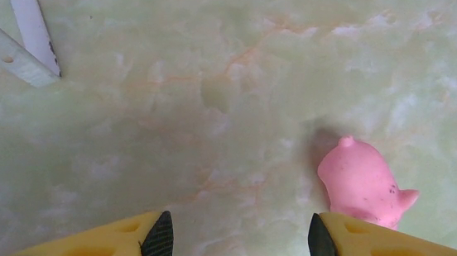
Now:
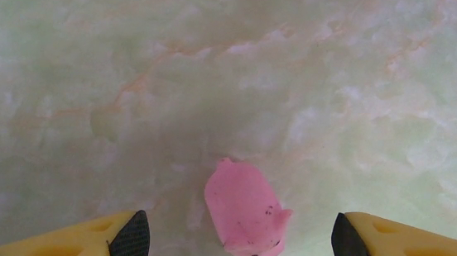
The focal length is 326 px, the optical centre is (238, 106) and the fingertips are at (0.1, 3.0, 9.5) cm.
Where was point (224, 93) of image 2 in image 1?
[330, 73]
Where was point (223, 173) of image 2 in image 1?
[348, 150]
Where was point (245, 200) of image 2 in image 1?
[371, 177]
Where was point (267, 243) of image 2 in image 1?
[392, 220]
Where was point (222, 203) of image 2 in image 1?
[347, 178]
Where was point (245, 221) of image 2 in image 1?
[370, 198]
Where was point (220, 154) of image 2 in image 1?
[328, 133]
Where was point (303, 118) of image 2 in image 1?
[405, 104]
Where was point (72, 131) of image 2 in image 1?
[183, 98]
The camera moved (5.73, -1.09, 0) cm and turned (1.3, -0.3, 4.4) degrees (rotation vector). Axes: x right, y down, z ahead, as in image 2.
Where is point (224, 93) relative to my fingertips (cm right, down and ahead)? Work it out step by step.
In image 1: (330, 73)
Lens distortion: small
With the camera's turn undone = (330, 73) rotated by (-1.3, 0.3, -4.4) degrees = (329, 73)
Disparity in x = 329 - 224 = 105 px
Pixels from centre = 329 - 238 = 91 px
Depth = (focal length * move right - pixels from centre * move ahead) / disparity = (326 * 5.73 - 91 * 0) / 105 = (1867.98 - 0) / 105 = 1867.98 / 105 = 17.8 cm
Right of the camera = (x - centre x) * depth / focal length = (224 - 238) * 17.8 / 326 = -0.8 cm
Down from the camera = (y - centre y) * depth / focal length = (93 - 106) * 17.8 / 326 = -0.7 cm
Offset = (right, down, depth) - fingertips = (-0.8, -0.7, 17.8) - (0.1, 3.0, 9.5) = (-0.9, -3.7, 8.3) cm
Would the fingertips close on that exact spot? no
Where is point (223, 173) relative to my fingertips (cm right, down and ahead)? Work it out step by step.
In image 1: (348, 150)
Lens distortion: small
With the camera's turn undone = (348, 150) rotated by (-1.3, 0.3, -4.4) degrees = (354, 149)
Disparity in x = 354 - 223 = 131 px
Pixels from centre = 354 - 238 = 116 px
Depth = (focal length * move right - pixels from centre * move ahead) / disparity = (326 * 5.73 - 116 * 0) / 131 = (1867.98 - 0) / 131 = 1867.98 / 131 = 14.3 cm
Right of the camera = (x - centre x) * depth / focal length = (223 - 238) * 14.3 / 326 = -0.7 cm
Down from the camera = (y - centre y) * depth / focal length = (173 - 106) * 14.3 / 326 = 2.9 cm
Offset = (right, down, depth) - fingertips = (-0.7, 2.9, 14.3) - (0.1, 3.0, 9.5) = (-0.8, -0.1, 4.8) cm
Would the fingertips close on that exact spot? no
